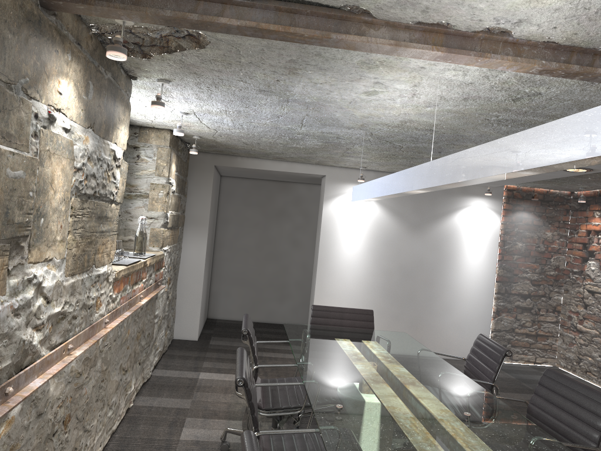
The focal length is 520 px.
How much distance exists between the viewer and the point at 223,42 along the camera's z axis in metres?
2.18

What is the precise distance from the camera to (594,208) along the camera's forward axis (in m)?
4.61

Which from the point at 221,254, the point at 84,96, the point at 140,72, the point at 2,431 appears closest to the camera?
the point at 2,431

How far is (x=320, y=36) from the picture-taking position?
1759 millimetres

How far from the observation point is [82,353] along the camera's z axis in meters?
2.45

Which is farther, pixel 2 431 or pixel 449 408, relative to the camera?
pixel 449 408

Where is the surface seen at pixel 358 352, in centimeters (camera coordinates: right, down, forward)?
(34, 75, 306)

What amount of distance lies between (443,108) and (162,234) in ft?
8.85

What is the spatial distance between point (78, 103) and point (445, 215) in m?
4.91

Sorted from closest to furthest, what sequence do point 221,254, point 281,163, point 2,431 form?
point 2,431 → point 281,163 → point 221,254

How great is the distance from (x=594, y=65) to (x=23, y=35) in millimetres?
1934

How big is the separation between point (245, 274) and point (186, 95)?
4.41 m

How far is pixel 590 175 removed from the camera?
4.71 m

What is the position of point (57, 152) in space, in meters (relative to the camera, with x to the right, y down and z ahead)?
(-0.90, -0.27, 1.92)

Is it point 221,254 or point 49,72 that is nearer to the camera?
point 49,72

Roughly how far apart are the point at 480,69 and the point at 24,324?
79.3 inches

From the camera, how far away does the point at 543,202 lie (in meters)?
5.41

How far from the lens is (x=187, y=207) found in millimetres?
5920

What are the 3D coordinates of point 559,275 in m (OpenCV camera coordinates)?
(2.50, 0.48, 5.03)

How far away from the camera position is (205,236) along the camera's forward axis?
234 inches

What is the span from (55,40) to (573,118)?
165 cm

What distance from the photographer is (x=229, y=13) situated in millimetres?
1766

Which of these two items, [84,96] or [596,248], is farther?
[596,248]
